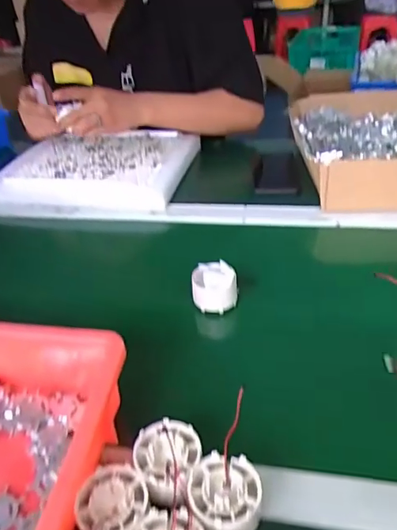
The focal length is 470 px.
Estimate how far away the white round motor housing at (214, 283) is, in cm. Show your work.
Opposite edges: (220, 259), (220, 315)
True size ~ 6.6 cm
Apparent size = 315 - 259 = 56 px
Distance from the camera = focal length * true size / apparent size = 470 * 6.6 / 56 = 55.4 cm
